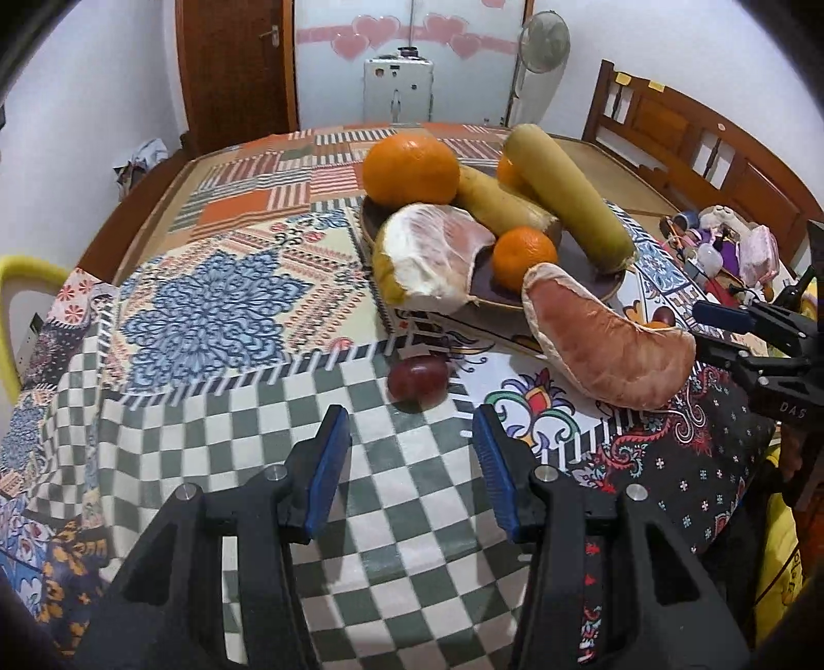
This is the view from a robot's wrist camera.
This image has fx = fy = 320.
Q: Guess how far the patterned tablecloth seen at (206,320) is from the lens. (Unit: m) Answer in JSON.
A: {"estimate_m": 0.169}
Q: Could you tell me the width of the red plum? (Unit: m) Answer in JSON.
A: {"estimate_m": 0.027}
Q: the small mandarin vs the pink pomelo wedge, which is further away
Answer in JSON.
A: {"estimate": "small mandarin"}
